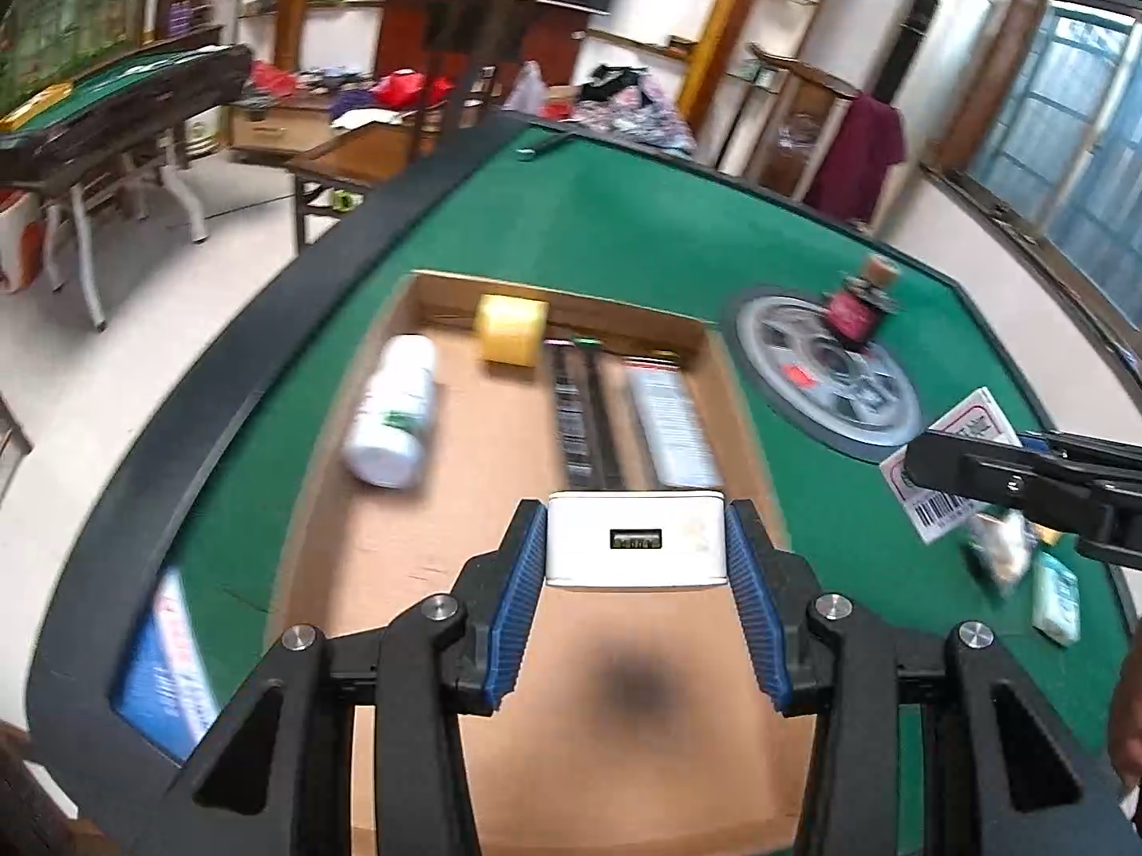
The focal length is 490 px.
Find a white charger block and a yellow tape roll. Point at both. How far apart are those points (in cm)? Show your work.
White charger block: at (637, 538), depth ≈ 11.0 cm
Yellow tape roll: at (511, 329), depth ≈ 26.6 cm
Gap in the image plane ≈ 9.6 cm
Depth gap = 26.6 − 11.0 = 15.6 cm
Distance = √(gap in the image plane² + depth gap²) = √(9.6² + 15.6²) = 18.3 cm
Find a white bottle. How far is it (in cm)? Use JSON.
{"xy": [393, 411], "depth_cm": 20.4}
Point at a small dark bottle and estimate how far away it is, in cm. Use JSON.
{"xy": [858, 311], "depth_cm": 42.2}
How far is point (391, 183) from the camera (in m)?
0.42
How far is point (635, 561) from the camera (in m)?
0.11
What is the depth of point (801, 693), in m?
0.06
